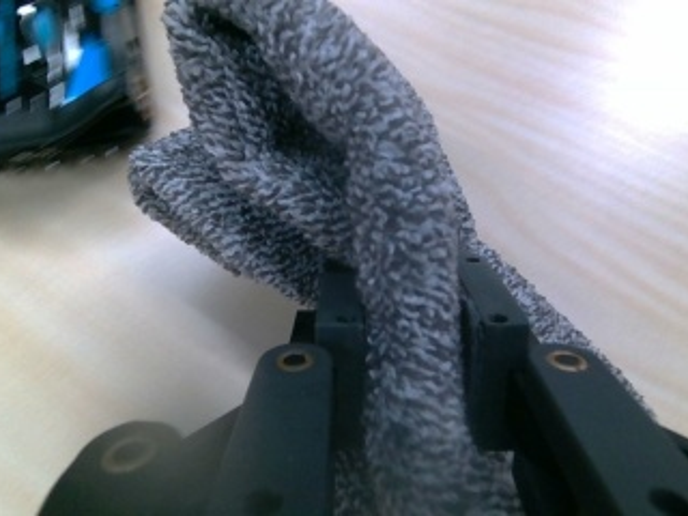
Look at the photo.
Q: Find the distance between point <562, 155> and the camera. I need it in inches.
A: 7.1 inches
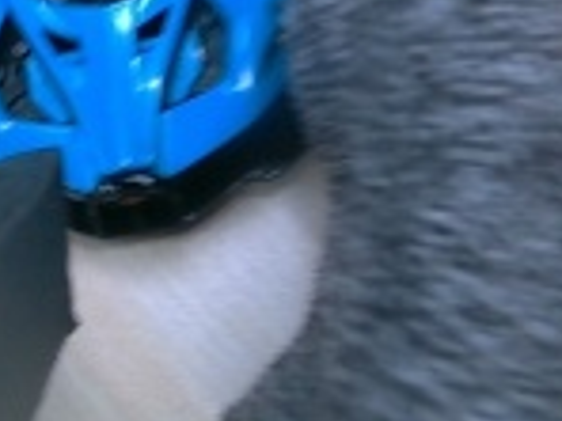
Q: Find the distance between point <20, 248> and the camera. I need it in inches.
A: 3.1 inches
